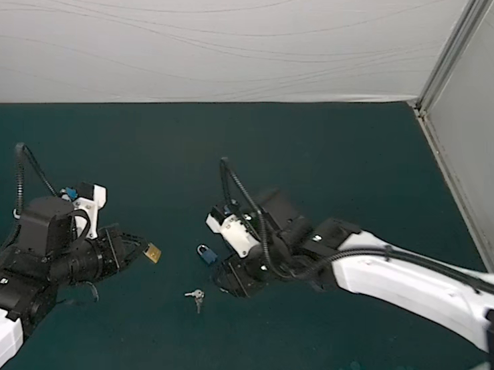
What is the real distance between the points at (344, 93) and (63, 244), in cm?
86.6
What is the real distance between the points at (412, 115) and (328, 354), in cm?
68.0
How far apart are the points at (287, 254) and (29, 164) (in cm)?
38.9
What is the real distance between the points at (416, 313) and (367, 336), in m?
0.376
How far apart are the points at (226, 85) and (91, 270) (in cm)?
70.1
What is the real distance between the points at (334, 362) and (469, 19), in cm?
78.2
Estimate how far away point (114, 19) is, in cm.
109.0
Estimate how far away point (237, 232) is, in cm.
78.5
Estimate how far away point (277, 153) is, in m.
1.140
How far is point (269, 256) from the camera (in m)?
0.669
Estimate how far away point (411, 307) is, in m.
0.535
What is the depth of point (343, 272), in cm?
58.5
